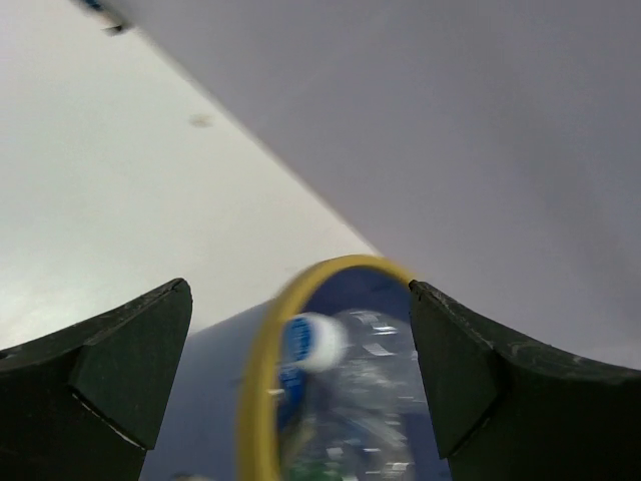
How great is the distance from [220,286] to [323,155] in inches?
10.89

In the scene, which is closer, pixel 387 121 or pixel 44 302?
pixel 44 302

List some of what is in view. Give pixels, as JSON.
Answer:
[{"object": "white-capped clear bottle", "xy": [331, 346]}]

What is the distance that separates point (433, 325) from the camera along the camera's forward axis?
0.396ft

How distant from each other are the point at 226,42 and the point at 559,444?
1.961 ft

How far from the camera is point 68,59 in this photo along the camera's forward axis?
0.481 metres

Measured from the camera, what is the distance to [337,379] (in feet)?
0.882

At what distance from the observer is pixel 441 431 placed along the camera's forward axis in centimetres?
11.3

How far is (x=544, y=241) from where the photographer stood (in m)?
0.671

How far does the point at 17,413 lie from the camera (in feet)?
0.205

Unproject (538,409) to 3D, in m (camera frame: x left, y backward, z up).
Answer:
(-0.037, -0.064, -0.027)

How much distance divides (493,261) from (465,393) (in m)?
0.712

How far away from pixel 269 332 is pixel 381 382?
4.37 inches

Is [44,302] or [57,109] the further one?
[57,109]

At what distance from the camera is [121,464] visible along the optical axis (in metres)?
0.097

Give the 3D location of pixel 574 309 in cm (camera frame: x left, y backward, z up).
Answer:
(-52.7, -78.4, -13.0)

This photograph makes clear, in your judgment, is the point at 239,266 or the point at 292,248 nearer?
the point at 239,266

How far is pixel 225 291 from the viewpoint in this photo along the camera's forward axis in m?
0.534
